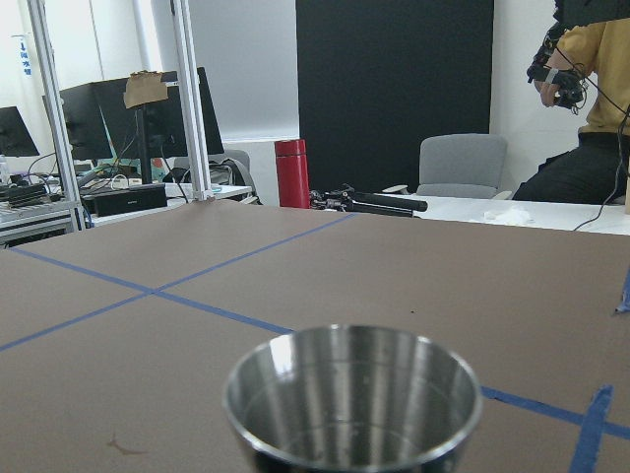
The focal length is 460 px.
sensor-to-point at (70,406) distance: 29 cm
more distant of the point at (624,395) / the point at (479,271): the point at (479,271)
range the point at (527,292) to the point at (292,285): 22 cm
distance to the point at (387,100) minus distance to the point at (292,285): 209 cm
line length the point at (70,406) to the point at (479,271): 38 cm
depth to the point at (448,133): 241 cm
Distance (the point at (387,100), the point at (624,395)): 247 cm
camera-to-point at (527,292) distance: 41 cm
